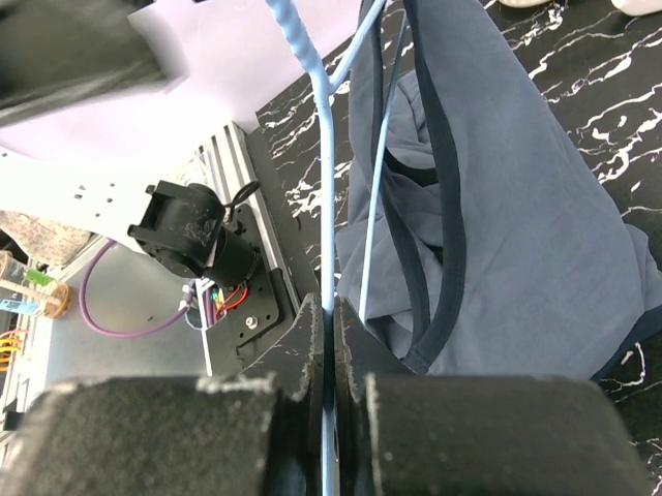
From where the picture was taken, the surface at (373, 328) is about 0.35m away.
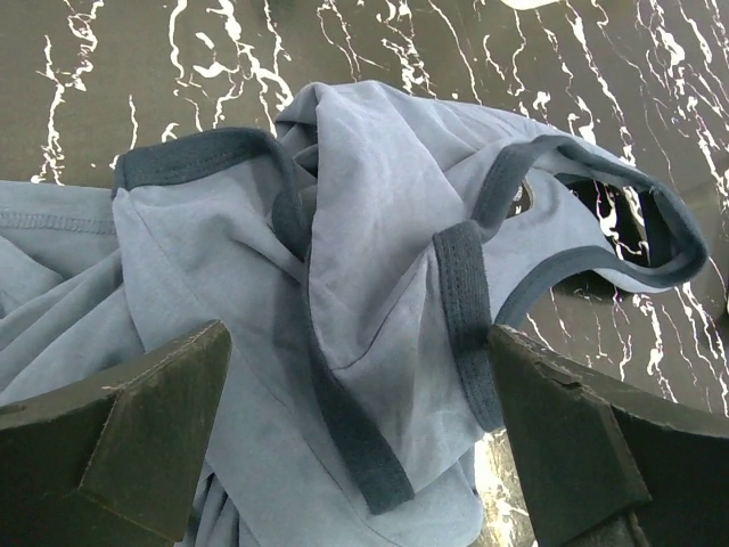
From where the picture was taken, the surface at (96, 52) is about 0.23m away.
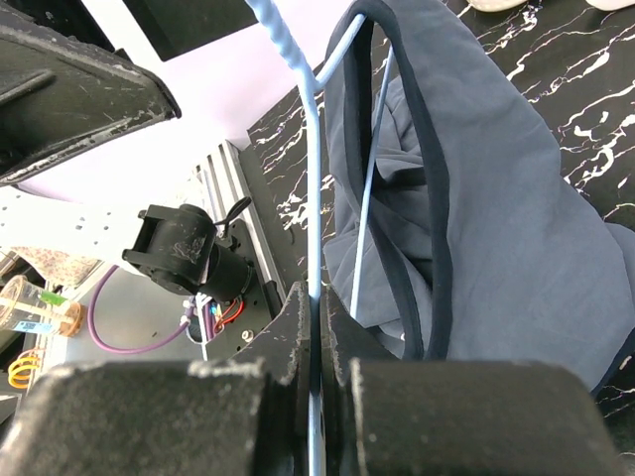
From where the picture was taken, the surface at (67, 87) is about 0.12m away.
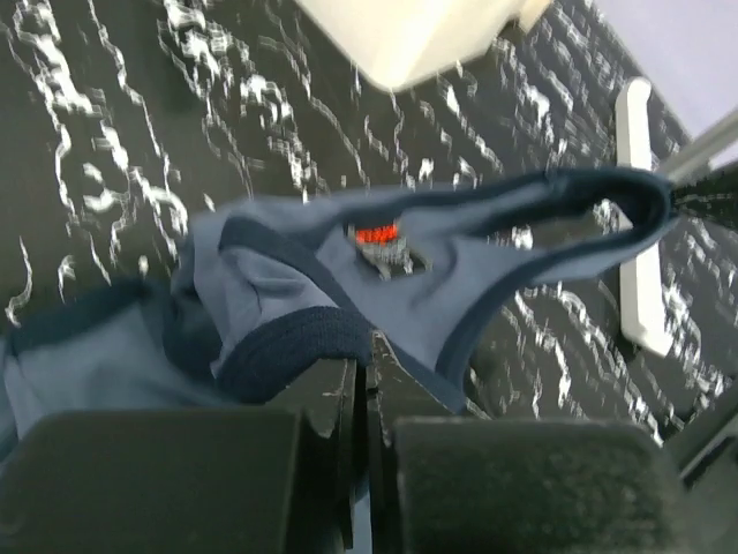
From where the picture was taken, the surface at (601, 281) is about 0.42m away.
